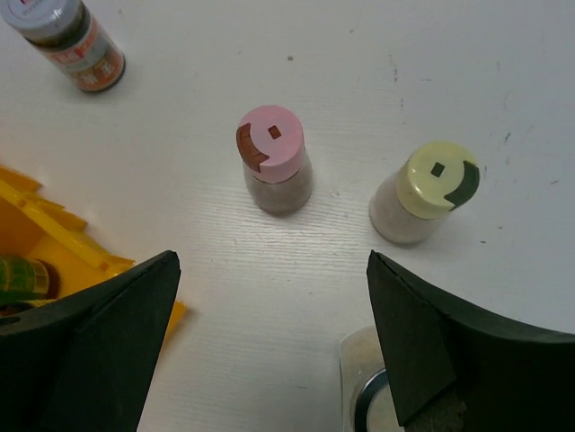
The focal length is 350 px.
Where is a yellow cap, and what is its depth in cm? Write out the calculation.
Location: (437, 179)
Opposite edges: (407, 210), (467, 150)
Span in the image = √((467 - 407)² + (210 - 150)²) = 85 px
True span ≈ 5.5 cm
Distance from the camera = focal length × true span / span in the image = 350 × 5.5 / 85 = 22.6 cm
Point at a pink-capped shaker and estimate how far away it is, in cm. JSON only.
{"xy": [278, 175], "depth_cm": 25.6}
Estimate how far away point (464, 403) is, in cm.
6.9
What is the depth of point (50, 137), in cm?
37.1
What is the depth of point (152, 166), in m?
0.358
